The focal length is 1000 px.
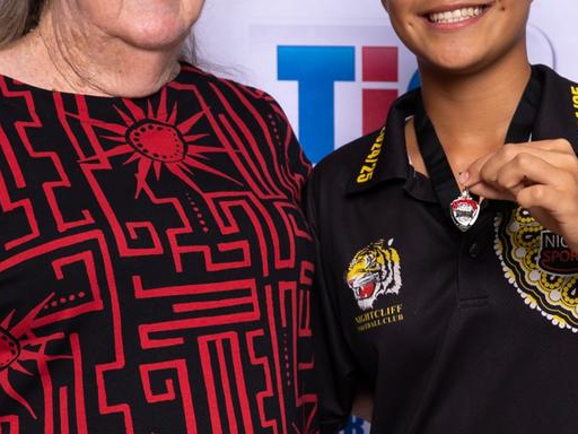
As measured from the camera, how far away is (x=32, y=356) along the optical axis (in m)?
0.94

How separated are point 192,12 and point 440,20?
260 mm

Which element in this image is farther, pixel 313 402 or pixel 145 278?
pixel 313 402

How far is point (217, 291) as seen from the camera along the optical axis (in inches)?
38.5

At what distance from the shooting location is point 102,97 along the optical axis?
3.39ft

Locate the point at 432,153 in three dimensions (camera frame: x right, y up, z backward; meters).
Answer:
(0.15, 0.07, -1.02)

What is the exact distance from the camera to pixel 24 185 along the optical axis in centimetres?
95

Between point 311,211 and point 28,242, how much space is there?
0.32m

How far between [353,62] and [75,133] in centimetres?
61

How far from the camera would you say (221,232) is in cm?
99

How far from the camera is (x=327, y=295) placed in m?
1.10

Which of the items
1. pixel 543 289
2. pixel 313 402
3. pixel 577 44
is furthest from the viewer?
pixel 577 44

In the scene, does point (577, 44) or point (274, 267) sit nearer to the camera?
point (274, 267)

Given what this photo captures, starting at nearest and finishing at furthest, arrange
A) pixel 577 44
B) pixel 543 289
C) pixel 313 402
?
pixel 543 289 < pixel 313 402 < pixel 577 44

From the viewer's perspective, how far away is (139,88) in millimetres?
1049

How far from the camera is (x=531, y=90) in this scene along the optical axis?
1016 mm

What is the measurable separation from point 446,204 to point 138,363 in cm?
33

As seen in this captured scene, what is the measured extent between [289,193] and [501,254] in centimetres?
26

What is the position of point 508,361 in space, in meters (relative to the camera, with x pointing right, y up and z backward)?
(0.21, -0.14, -0.93)

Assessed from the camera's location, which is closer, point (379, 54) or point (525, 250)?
point (525, 250)

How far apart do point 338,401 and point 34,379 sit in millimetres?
362

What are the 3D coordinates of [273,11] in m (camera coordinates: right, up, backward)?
(-0.02, 0.31, -1.50)

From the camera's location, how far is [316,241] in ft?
3.58
